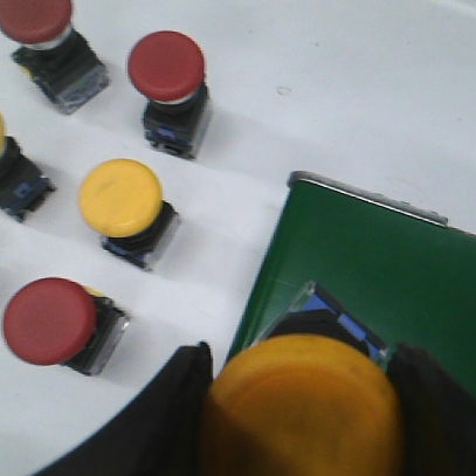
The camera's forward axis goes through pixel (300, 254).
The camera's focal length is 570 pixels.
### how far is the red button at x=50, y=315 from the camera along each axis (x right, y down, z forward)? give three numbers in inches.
(-4.3, 1.0, 9.9)

